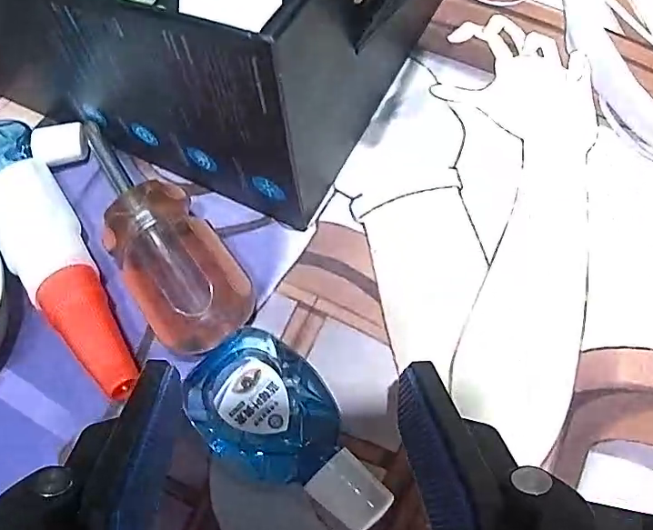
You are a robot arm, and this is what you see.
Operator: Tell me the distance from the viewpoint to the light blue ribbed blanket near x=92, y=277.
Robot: No light blue ribbed blanket in view, so I can't say.
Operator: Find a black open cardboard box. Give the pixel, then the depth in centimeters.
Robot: x=189, y=45, 10.3 cm
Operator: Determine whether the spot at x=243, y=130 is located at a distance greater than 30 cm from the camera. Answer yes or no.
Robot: No.
